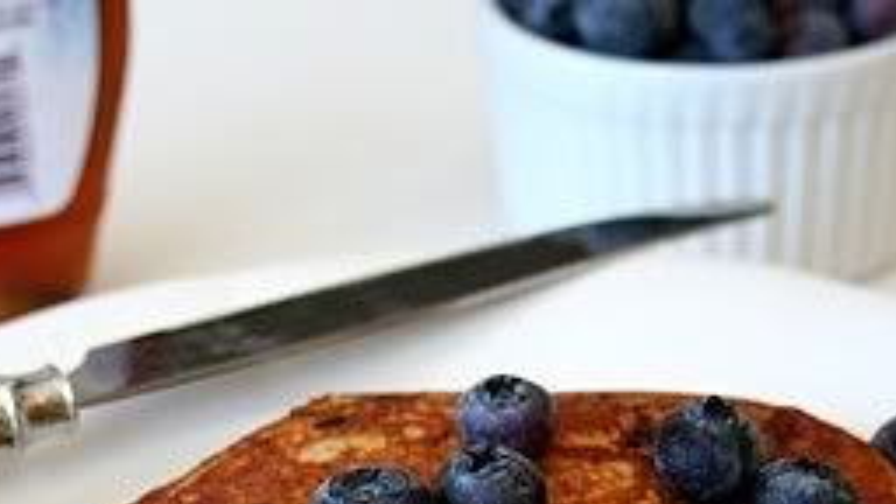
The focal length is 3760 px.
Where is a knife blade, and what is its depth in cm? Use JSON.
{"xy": [365, 302], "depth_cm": 49.4}
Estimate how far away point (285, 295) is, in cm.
50.0
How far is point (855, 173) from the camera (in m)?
0.565
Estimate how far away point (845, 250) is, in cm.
57.5
